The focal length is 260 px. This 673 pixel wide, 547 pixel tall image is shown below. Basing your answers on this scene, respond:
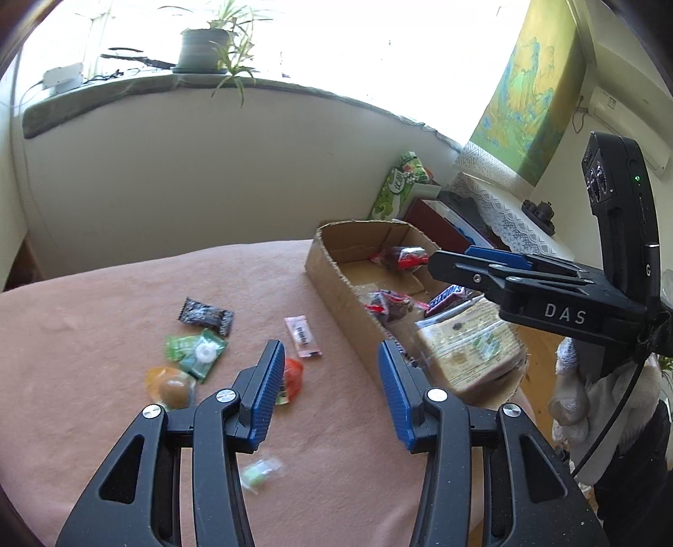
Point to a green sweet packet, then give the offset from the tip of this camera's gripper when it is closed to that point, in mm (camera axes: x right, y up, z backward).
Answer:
[198, 351], offset (-114, -27, -64)

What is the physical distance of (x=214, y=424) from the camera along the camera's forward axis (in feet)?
0.201

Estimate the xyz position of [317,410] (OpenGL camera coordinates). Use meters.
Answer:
(-0.012, -0.112, -0.200)

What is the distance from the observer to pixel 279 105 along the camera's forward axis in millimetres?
523

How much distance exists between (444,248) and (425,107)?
527 mm

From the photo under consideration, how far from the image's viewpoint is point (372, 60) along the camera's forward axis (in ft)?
3.759

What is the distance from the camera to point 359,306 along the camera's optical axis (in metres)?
0.217

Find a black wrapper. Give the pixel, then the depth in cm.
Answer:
[206,316], 22.2 cm

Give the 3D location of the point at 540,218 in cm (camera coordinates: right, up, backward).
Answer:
(103.5, 30.0, -94.5)

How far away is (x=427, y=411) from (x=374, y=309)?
17.3 cm

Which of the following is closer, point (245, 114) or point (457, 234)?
point (245, 114)

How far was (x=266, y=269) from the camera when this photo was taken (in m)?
0.297

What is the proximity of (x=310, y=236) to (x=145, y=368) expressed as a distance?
79.1cm

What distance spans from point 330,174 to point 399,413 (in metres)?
0.786

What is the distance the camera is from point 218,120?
0.474 meters

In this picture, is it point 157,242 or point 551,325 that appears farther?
point 157,242

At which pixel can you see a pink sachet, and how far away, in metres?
(301, 337), 0.245 metres

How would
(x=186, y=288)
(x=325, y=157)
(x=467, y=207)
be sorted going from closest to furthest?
(x=186, y=288) < (x=325, y=157) < (x=467, y=207)

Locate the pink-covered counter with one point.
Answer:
[105, 303]

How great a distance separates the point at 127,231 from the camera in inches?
20.49

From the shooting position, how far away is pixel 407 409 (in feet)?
0.234
